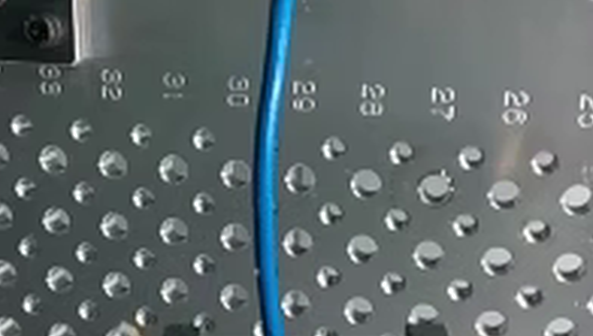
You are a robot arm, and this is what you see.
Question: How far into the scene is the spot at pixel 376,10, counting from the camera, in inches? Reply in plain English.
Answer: It's roughly 10.2 inches from the lens.

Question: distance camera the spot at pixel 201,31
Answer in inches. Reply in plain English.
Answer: It's roughly 10.7 inches from the lens.

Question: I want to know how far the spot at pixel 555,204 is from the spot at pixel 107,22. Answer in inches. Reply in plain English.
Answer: Roughly 5.6 inches in a straight line.

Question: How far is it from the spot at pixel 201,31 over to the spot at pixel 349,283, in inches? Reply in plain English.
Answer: That's roughly 3.4 inches.

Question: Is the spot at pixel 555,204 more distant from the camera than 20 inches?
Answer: nope

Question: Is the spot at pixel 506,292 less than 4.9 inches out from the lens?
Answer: nope

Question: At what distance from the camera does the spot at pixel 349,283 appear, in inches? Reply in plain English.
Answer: It's roughly 10.9 inches from the lens.

